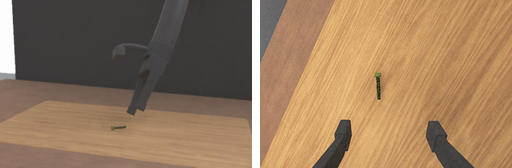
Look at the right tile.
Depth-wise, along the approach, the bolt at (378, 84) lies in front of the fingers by 5.5 cm.
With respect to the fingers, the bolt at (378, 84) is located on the left.
